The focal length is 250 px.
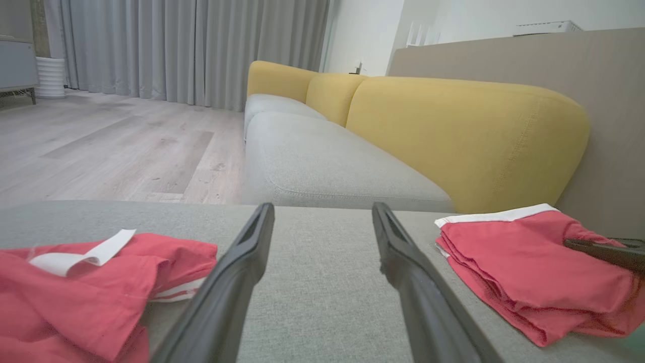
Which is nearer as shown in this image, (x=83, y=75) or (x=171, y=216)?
(x=171, y=216)

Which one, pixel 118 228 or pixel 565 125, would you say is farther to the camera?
pixel 565 125

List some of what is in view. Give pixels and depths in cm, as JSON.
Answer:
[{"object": "yellow sofa backrest", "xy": [454, 125], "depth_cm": 79.0}]

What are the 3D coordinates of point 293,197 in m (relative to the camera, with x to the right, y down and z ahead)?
(-0.064, 0.012, 0.544)

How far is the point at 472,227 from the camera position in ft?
1.040

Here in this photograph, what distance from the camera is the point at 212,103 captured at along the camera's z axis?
3.206 meters

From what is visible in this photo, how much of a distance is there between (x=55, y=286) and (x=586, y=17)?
1.608 metres

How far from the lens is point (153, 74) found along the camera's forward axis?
9.453ft

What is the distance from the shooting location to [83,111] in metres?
1.964

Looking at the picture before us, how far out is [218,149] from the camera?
1.701 metres

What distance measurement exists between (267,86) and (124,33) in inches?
71.10

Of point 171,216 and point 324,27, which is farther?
point 324,27

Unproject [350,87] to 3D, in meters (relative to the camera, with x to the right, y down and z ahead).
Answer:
(0.184, -0.682, 1.587)

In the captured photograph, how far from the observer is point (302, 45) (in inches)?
127.28

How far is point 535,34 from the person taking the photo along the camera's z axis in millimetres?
849

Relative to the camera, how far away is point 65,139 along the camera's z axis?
1.372 meters

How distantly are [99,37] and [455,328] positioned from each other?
3.968 m

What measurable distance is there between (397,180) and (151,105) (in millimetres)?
3045
